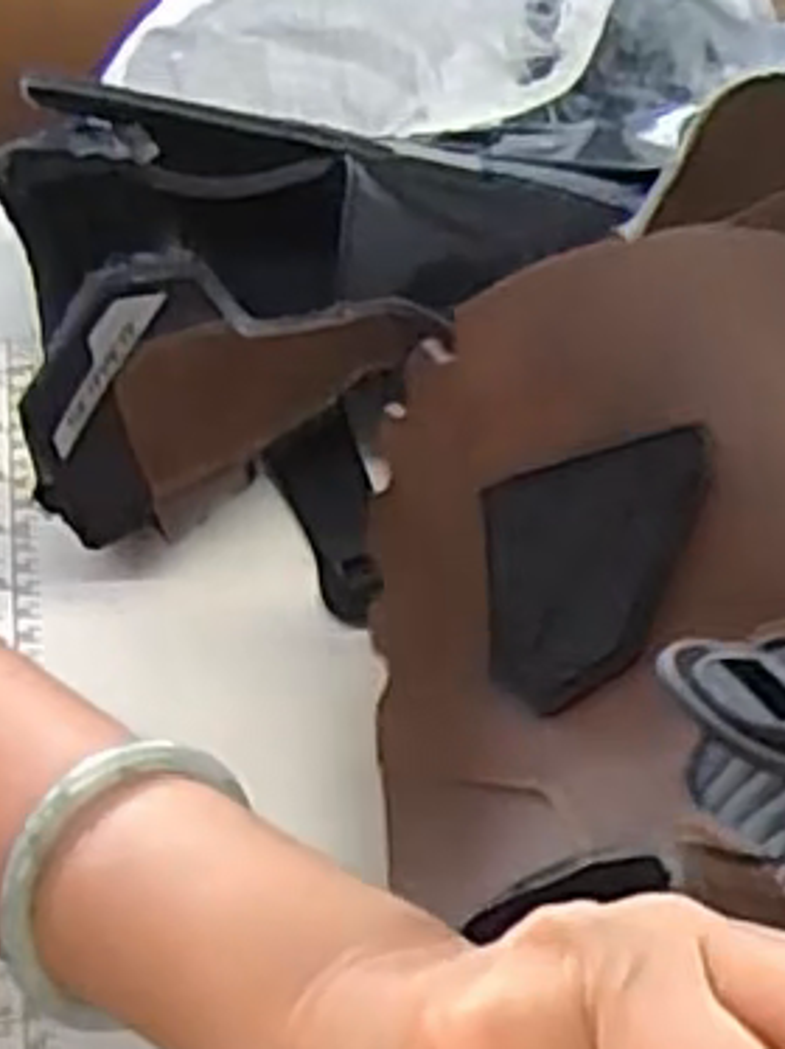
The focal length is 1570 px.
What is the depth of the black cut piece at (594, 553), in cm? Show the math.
Edge pixels: (574, 456), (574, 705)
Physical size ≈ 6.1 cm
Size in pixels = 705 − 456 = 249 px
Depth = focal length × physical size / size in pixels = 1570 × 6.1 / 249 = 38.5 cm
